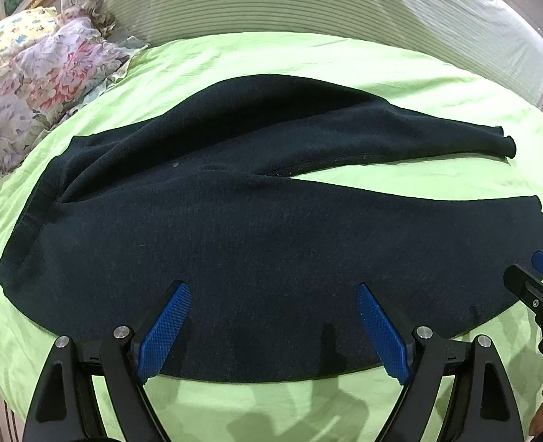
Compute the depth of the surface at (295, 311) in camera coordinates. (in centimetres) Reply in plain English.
The surface at (295, 311) sits about 16.6 cm away.
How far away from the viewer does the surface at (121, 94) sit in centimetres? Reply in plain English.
It's about 35.9 cm away.
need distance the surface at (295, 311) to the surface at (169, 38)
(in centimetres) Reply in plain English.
The distance is about 63.8 cm.
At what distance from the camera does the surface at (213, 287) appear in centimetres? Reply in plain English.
Depth: 17.5 cm.
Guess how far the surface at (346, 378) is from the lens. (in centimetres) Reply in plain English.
It's about 14.6 cm away.
